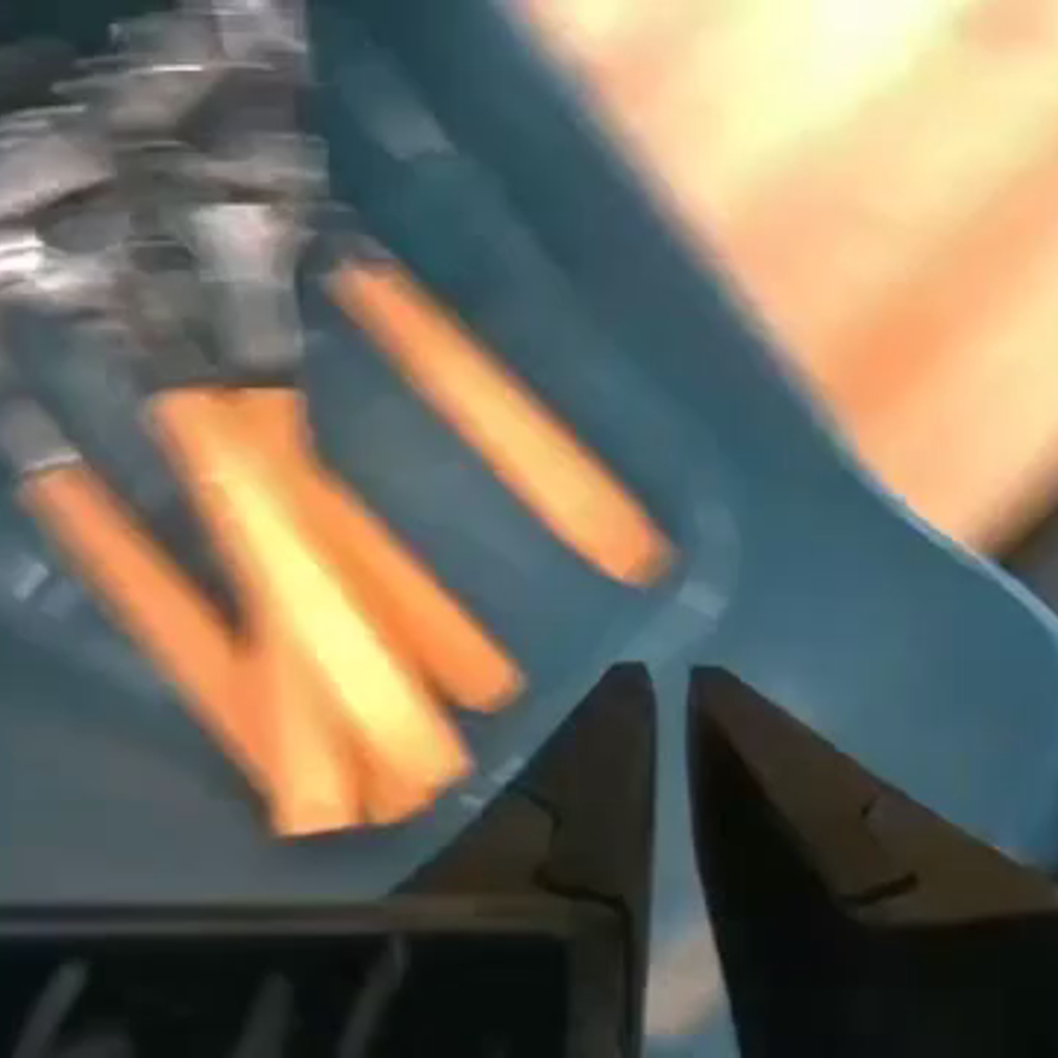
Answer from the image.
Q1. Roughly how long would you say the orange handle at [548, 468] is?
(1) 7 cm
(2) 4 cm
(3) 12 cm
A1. (3)

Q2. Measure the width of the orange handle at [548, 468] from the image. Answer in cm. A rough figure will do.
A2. 2 cm.

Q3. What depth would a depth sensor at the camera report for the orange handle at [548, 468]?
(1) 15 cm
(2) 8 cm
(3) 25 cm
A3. (3)

